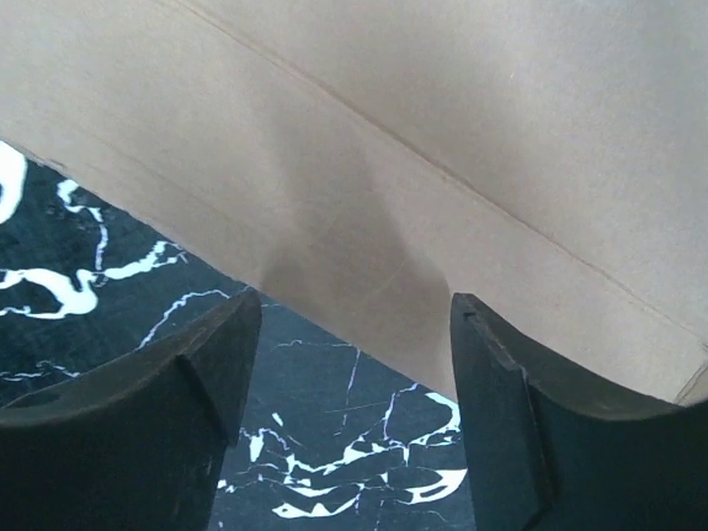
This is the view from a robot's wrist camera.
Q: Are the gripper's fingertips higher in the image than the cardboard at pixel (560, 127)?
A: No.
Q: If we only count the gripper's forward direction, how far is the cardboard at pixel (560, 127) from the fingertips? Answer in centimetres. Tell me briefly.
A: The cardboard at pixel (560, 127): 3.9 centimetres.
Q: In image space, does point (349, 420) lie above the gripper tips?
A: No.
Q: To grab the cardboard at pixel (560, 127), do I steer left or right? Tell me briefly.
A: For the cardboard at pixel (560, 127), it's right.
